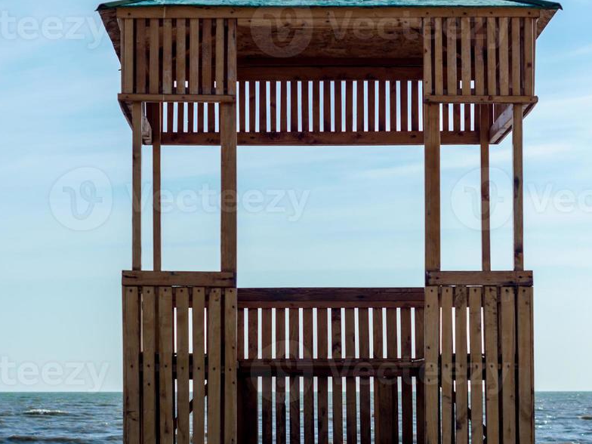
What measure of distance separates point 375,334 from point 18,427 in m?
38.7

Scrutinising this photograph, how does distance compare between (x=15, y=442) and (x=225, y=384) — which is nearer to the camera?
(x=225, y=384)

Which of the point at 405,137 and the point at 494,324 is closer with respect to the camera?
the point at 494,324

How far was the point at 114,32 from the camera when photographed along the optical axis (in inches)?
419

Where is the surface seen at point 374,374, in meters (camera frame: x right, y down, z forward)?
(0.73, 1.41, 10.68)

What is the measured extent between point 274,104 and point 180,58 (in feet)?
7.60

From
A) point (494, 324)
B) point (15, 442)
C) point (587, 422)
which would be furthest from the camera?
point (587, 422)

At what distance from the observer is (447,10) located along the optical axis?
9991 millimetres

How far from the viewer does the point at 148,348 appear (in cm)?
979

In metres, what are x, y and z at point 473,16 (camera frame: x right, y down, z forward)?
(1.55, -1.80, 10.00)

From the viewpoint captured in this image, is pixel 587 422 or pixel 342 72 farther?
pixel 587 422

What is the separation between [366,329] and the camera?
11037mm

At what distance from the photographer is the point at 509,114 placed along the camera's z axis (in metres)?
10.8

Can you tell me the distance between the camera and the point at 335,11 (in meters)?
9.99

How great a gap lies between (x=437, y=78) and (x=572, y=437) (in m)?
33.8

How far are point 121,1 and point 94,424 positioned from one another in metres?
42.4

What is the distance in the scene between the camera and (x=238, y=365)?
34.4 ft

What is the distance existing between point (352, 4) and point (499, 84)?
4.79 ft

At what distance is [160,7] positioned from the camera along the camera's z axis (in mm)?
10035

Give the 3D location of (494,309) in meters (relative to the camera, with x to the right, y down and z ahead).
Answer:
(1.69, 0.74, 9.73)

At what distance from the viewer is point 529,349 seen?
32.0 ft

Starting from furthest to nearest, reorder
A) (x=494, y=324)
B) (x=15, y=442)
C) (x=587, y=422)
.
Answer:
(x=587, y=422)
(x=15, y=442)
(x=494, y=324)

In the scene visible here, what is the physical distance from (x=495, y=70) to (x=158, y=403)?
13.4 ft
